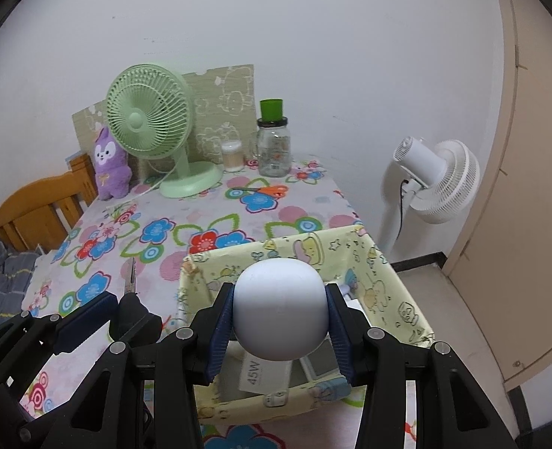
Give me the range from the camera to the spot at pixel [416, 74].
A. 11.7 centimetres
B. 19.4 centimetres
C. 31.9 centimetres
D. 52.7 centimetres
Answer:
D. 52.7 centimetres
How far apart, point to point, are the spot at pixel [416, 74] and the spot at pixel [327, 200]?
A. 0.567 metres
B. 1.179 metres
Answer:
A. 0.567 metres
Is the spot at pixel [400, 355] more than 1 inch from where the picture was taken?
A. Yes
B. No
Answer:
A. Yes
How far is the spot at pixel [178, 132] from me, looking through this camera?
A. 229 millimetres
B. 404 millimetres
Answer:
B. 404 millimetres
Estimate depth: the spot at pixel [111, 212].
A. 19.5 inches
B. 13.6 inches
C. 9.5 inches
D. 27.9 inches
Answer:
A. 19.5 inches
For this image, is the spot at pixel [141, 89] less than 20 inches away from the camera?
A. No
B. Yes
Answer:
B. Yes
